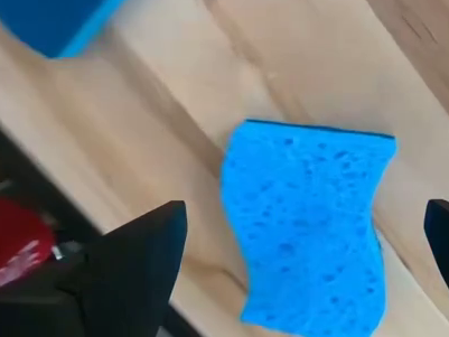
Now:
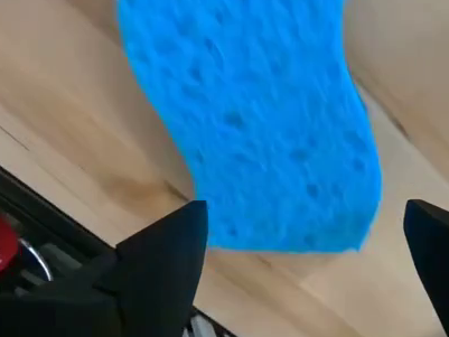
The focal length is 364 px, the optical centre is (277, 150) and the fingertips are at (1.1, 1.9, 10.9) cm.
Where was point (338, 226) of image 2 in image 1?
[349, 327]
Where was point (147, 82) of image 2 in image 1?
[231, 212]
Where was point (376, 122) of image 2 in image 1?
[387, 256]
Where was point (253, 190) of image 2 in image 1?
[290, 292]
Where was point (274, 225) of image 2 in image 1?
[303, 318]
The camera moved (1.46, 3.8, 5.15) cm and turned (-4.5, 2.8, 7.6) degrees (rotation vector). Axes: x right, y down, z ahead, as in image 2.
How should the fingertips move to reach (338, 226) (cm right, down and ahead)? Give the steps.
Match in image 1: (349, 327)
Lens distortion: small
With the camera's turn undone = (349, 327) rotated by (4.5, -2.8, -7.6) degrees = (349, 282)
Shift in y = 282 - 226 = 56 px
Pixels from centre = 282 - 150 = 132 px
Depth = (focal length * move down - pixels from centre * move ahead) / shift = (364 * 3.8 - 132 * 5.15) / 56 = (1383.2 - 679.8) / 56 = 703.4 / 56 = 12.6 cm
Right of the camera = (x - centre x) * depth / focal length = (338 - 277) * 12.6 / 364 = 2.1 cm
Down from the camera = (y - centre y) * depth / focal length = (226 - 150) * 12.6 / 364 = 2.6 cm
From the fingertips = (right, down, depth) - fingertips = (2.1, 2.6, 12.6) - (1.1, 1.9, 10.9) = (1.0, 0.7, 1.7) cm
Between the fingers? maybe
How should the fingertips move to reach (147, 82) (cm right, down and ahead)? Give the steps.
Match in image 1: (231, 212)
Lens distortion: small
With the camera's turn undone = (231, 212) rotated by (4.5, -2.8, -7.6) degrees = (220, 190)
Shift in y = 190 - 82 = 108 px
Pixels from centre = 190 - 150 = 40 px
Depth = (focal length * move down - pixels from centre * move ahead) / shift = (364 * 3.8 - 40 * 5.15) / 108 = (1383.2 - 206) / 108 = 1177.2 / 108 = 10.9 cm
Right of the camera = (x - centre x) * depth / focal length = (147 - 277) * 10.9 / 364 = -3.9 cm
Down from the camera = (y - centre y) * depth / focal length = (82 - 150) * 10.9 / 364 = -2.0 cm
From the fingertips = (right, down, depth) - fingertips = (-3.9, -2.0, 10.9) - (1.1, 1.9, 10.9) = (-5.0, -3.9, 0.0) cm
Between the fingers? no
